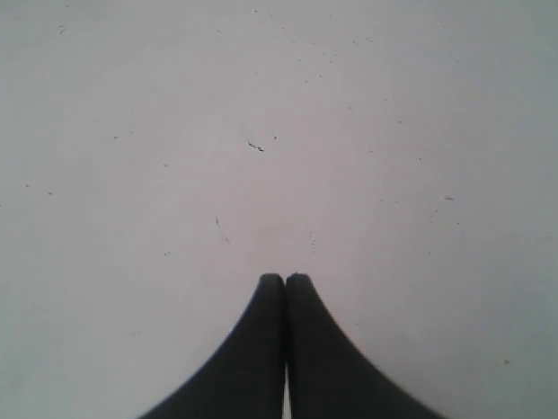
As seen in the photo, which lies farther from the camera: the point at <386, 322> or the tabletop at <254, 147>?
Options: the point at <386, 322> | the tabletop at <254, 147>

the tabletop at <254, 147>

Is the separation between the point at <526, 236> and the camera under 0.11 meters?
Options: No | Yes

No

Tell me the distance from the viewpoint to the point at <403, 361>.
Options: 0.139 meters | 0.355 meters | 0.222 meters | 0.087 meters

0.222 meters

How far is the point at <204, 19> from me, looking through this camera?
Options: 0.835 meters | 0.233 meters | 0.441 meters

0.441 meters

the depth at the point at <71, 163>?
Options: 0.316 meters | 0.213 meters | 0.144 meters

0.316 meters

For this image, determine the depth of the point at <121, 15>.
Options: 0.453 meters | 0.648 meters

0.453 meters

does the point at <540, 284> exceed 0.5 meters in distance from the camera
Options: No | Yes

No

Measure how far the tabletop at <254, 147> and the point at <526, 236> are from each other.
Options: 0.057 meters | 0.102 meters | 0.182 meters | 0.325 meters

0.182 meters

